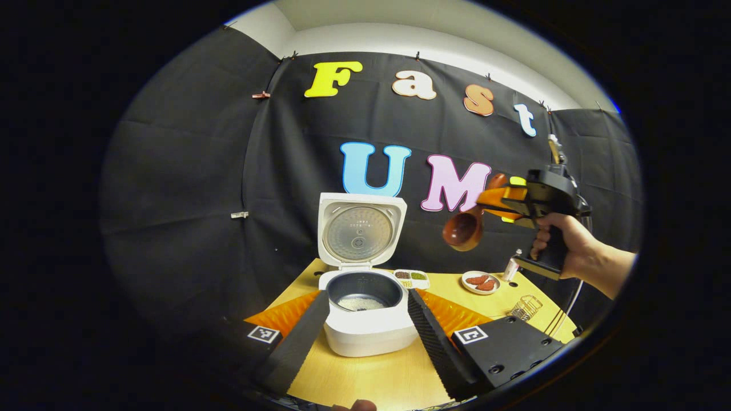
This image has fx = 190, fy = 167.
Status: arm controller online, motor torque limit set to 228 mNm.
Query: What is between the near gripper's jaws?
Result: Nothing, the jaws are open
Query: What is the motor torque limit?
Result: The motor torque limit is 228 mNm.
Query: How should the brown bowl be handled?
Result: Grip the rim gently, keep it upright
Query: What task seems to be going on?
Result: Preparing a meal with rice
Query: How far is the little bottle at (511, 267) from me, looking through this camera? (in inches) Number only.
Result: 25.5
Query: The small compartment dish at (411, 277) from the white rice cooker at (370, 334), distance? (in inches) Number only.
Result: 20.8
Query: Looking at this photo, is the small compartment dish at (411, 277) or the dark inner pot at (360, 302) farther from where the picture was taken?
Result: small compartment dish
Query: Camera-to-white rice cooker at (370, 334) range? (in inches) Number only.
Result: 10.3
